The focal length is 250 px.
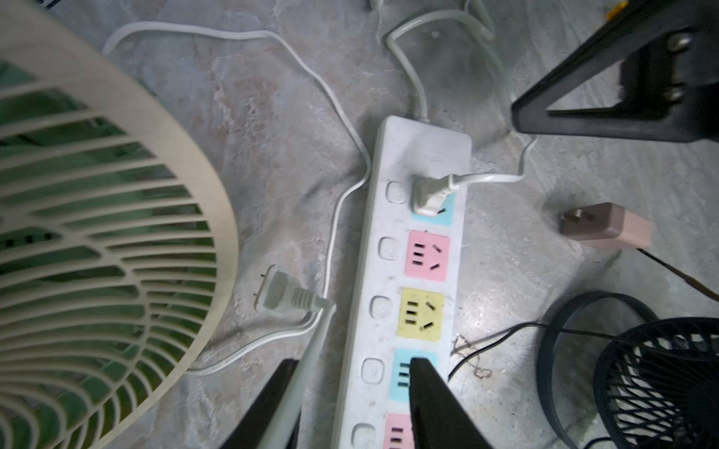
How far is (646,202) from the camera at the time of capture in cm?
26.2

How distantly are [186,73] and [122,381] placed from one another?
8.39 inches

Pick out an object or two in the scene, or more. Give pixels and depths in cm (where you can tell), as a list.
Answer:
- power strip (424,148): 20.3 cm
- cream-grilled fan (98,232): 9.4 cm
- white cord (308,365)
- table (583,174): 25.6 cm
- loose white plug (278,296)

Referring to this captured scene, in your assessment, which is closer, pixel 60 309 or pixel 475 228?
pixel 60 309

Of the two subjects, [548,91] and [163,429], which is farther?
[163,429]

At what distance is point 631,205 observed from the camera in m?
0.259

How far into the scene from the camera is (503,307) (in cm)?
22.9

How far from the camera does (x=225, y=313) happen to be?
196 mm

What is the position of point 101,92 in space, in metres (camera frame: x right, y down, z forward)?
(-0.080, -0.040, 0.079)

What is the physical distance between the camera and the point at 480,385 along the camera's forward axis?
0.717 ft

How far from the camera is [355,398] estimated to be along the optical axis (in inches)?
6.90

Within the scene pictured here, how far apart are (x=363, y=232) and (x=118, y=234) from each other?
0.469 ft

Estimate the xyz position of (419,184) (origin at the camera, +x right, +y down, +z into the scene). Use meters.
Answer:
(0.049, -0.031, 0.193)

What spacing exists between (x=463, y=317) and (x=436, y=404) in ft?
0.568

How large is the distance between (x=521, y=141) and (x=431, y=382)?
0.834 feet

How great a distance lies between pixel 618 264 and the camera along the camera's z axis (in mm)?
251

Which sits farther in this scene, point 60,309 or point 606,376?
point 606,376

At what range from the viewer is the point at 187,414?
0.186 meters
